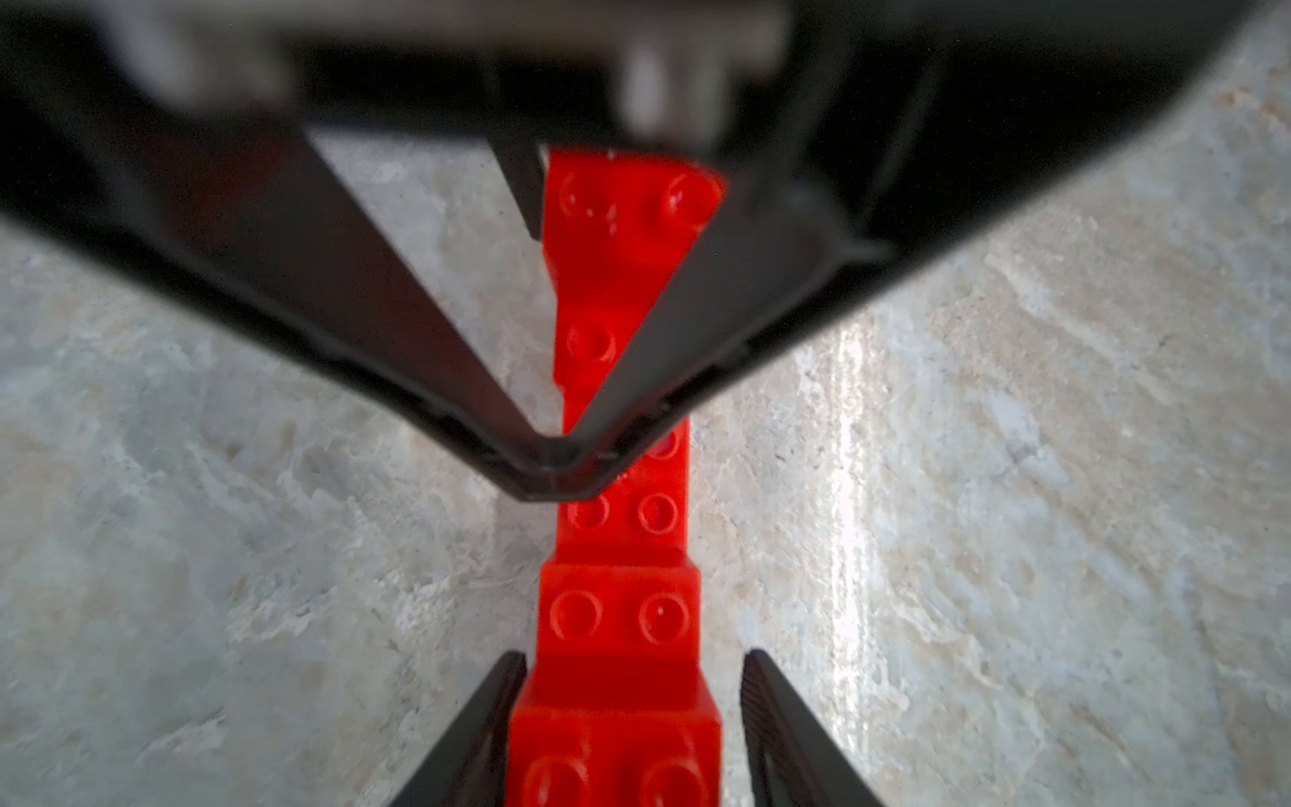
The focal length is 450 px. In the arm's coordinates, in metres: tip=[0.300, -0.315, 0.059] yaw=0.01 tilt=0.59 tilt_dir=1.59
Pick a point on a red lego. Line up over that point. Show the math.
Red lego: pixel (618, 628)
Spot straight below the gripper: (637, 666)
Offset right in the image ≈ -0.003 m
Offset up in the image ≈ 0.012 m
Image right, in the arm's axes = (cos(yaw), sin(yaw)) = (cos(0.01), sin(0.01)) = (1.000, 0.010)
Image up, in the arm's axes = (-sin(yaw), cos(yaw)) = (-0.010, 1.000)
Move = offset right · image right + offset up · image up = -0.003 · (1.000, 0.010) + 0.012 · (-0.010, 1.000) = (-0.003, 0.012) m
Goal = tip + move = (0.300, -0.315) + (-0.003, 0.012) = (0.297, -0.303) m
Distance to move = √((-0.003)² + 0.012²) = 0.012 m
Lined up before moving (within 0.02 m)? 0.012 < 0.02, so yes
